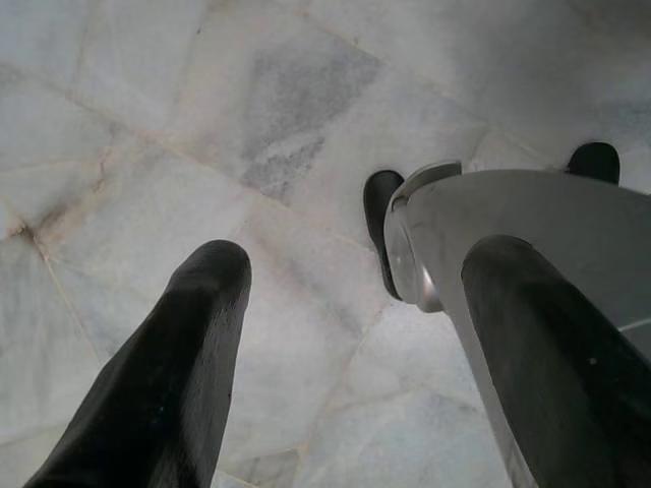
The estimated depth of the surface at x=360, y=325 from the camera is 61 centimetres.
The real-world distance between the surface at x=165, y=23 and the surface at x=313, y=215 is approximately 33 centimetres.
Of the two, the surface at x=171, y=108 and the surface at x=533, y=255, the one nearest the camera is the surface at x=533, y=255.
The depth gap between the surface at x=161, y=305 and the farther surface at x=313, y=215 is 51 centimetres.
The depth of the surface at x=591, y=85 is 54 centimetres.
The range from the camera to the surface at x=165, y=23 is 55 centimetres.
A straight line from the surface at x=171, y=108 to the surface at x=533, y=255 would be 58 centimetres long.
